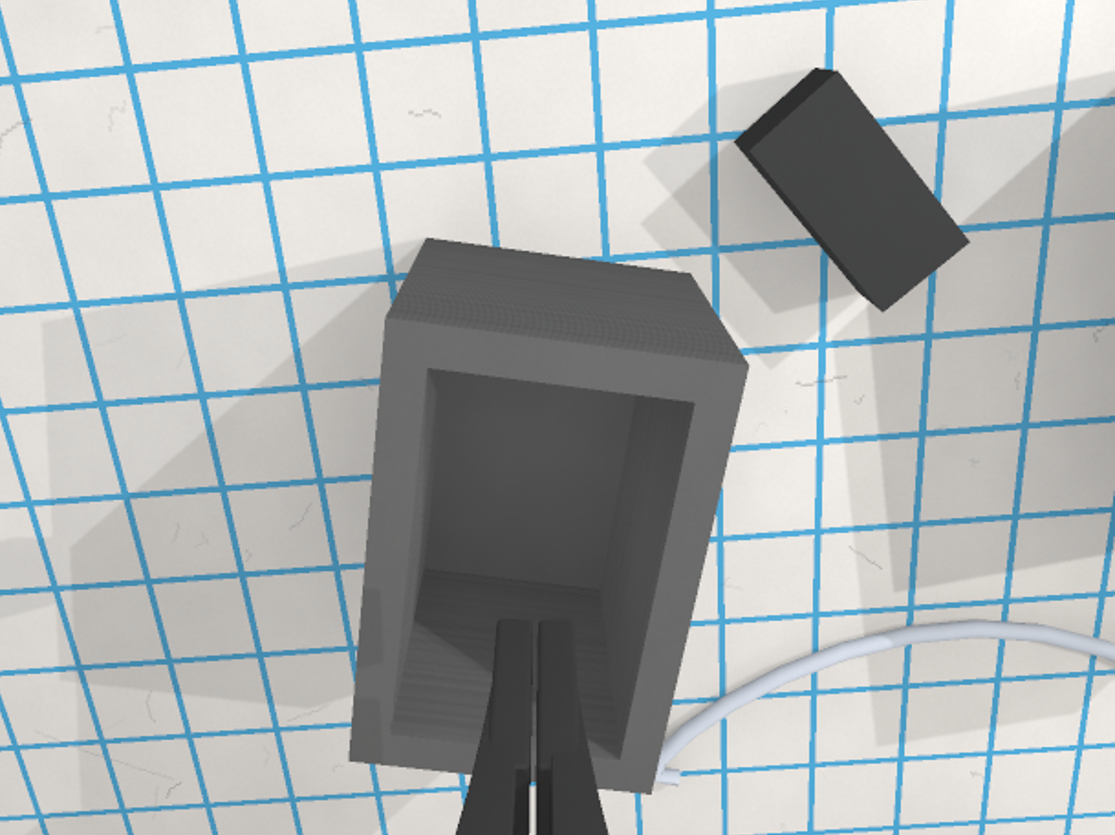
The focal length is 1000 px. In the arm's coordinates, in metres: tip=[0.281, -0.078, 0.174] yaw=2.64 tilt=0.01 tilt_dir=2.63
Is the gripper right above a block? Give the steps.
Block: at (852, 187)
Going straight down, the gripper lands at: (534, 442)
Gap right in the picture ≈ 0.066 m
Gap up in the picture ≈ 0.067 m
Picture right, in the arm's axes = (cos(yaw), sin(yaw)) = (cos(2.64), sin(2.64)) = (-0.877, 0.481)
Picture up, in the arm's axes = (-sin(yaw), cos(yaw)) = (-0.481, -0.877)
Move = gap right · picture right + gap up · picture up = 0.066 · (-0.877, 0.481) + 0.067 · (-0.481, -0.877) = (-0.090, -0.027) m
Goal = tip + move = (0.281, -0.078) + (-0.090, -0.027) = (0.191, -0.105) m
Distance to move = √((-0.090)² + (-0.027)²) = 0.094 m
Lined up (within 0.02 m)? 0.094 ≥ 0.02, so no
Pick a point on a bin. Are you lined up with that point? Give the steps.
Bin: at (539, 497)
Going straight down, the gripper lands at: (534, 442)
Gap right in the picture ≈ 0.001 m
Gap up in the picture ≈ -0.015 m
Picture right, in the arm's axes = (cos(yaw), sin(yaw)) = (cos(2.64), sin(2.64)) = (-0.877, 0.481)
Picture up, in the arm's axes = (-sin(yaw), cos(yaw)) = (-0.481, -0.877)
Move = gap right · picture right + gap up · picture up = 0.001 · (-0.877, 0.481) + (-0.015) · (-0.481, -0.877) = (0.006, 0.014) m
Goal = tip + move = (0.281, -0.078) + (0.006, 0.014) = (0.287, -0.064) m
Distance to move = √(0.006² + 0.014²) = 0.015 m
Lined up (within 0.02 m)? 0.015 < 0.02, so yes
